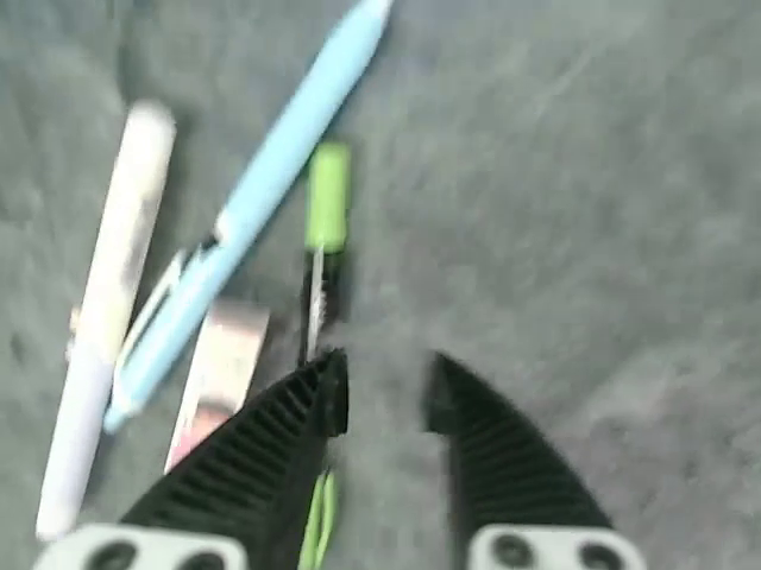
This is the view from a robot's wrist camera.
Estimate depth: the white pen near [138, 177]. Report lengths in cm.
13.5
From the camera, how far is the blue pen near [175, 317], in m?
0.151
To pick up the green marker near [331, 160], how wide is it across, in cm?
1.0
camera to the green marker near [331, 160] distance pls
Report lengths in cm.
13.6
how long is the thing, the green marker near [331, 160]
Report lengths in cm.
5.2
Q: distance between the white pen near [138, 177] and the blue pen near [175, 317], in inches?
1.6
